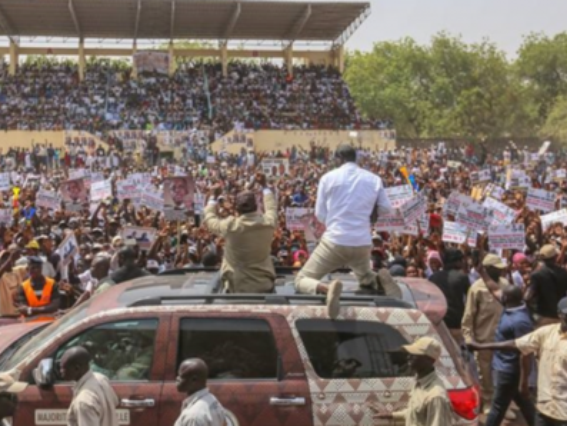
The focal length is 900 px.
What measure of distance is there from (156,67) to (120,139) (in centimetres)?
1074

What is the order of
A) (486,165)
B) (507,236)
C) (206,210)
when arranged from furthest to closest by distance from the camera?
(486,165) → (507,236) → (206,210)

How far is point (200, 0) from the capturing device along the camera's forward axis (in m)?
47.1

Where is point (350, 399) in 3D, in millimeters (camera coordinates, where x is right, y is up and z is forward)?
(400, -1112, 5414)

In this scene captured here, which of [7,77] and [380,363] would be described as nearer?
[380,363]

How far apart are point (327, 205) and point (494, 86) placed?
66994 millimetres

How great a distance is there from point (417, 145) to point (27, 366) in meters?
43.8

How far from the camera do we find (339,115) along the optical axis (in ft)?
165

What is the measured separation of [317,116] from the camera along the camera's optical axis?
49986 mm

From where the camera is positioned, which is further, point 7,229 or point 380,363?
point 7,229

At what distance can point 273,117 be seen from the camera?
163 ft

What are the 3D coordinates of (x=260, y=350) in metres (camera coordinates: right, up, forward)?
(-0.14, -0.84, 5.53)

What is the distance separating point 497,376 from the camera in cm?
743

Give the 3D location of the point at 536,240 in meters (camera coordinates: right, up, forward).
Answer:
(3.78, -0.42, 13.70)

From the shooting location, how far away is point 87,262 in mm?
11482

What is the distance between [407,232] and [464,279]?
411 cm

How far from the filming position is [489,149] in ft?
156

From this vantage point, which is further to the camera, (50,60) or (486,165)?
(50,60)

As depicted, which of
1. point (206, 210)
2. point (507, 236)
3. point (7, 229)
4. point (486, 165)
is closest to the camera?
point (206, 210)

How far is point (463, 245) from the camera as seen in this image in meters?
12.5

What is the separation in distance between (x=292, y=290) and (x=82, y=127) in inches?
1581

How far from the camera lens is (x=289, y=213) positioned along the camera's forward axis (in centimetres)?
1309

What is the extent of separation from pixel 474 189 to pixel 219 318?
1588 centimetres
